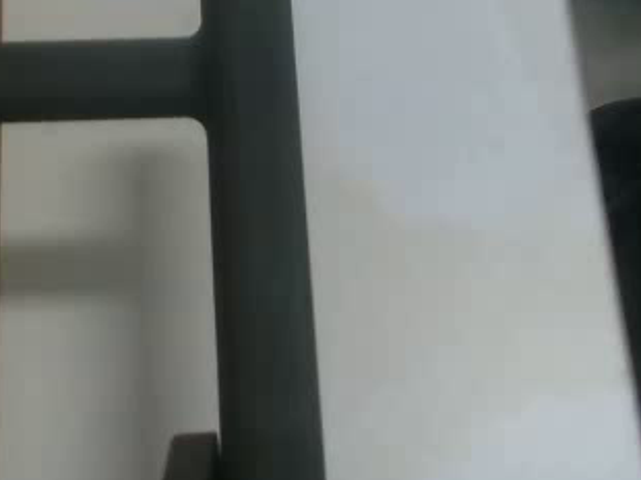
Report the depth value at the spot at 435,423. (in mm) Approx. 264 mm
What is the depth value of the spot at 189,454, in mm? Approx. 168 mm
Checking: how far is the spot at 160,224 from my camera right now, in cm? Approx. 27.2 cm
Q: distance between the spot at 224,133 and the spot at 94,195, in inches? Approx. 3.9 in
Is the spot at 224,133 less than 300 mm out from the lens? Yes
